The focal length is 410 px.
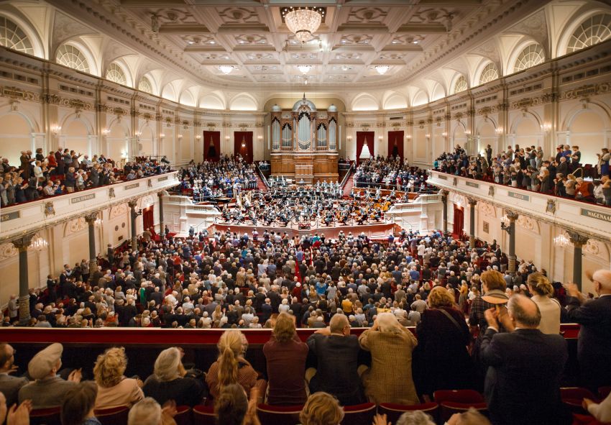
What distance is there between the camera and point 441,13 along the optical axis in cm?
1630

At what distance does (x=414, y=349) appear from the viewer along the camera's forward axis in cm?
361

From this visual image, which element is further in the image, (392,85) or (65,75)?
(392,85)

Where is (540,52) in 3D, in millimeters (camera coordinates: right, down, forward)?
(9588, -6499, 16562)

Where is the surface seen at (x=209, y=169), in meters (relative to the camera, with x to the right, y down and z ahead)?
(-7.11, -3.20, 30.12)

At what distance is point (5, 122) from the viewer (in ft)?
45.2

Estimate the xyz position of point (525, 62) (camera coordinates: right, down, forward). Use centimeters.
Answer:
(958, -653, 1769)

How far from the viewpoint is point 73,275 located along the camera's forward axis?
14500 mm

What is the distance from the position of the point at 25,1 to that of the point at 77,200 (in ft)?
20.9

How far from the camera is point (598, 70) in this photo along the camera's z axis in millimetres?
13266

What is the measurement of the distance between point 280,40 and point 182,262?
39.5 ft

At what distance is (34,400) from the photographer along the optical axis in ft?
9.99

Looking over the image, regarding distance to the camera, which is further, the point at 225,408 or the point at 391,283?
the point at 391,283

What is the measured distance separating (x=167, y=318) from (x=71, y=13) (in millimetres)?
11439

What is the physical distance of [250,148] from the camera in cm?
3484

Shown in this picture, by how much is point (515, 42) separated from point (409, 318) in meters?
15.0

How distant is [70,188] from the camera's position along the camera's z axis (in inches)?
543

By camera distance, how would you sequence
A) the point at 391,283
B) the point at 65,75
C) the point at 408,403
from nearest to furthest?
the point at 408,403 → the point at 391,283 → the point at 65,75

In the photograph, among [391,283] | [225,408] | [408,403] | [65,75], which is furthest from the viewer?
[65,75]

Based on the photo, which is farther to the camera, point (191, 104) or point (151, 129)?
point (191, 104)

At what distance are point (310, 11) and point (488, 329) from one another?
13304 millimetres

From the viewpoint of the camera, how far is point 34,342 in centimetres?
397

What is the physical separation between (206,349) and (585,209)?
36.8ft
